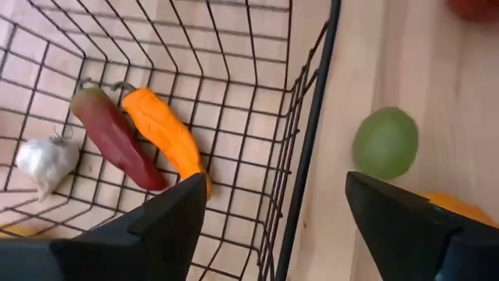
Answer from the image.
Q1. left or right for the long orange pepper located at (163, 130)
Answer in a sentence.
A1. Pretty sure it's left.

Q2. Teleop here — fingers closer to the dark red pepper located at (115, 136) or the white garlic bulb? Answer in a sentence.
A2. My pick is the dark red pepper.

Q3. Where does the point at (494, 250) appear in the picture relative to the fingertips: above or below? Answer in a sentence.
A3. The point at (494, 250) appears below the fingertips in the picture.

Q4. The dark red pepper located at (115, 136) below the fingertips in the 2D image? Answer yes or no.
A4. No.

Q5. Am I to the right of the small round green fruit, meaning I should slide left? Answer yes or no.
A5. No

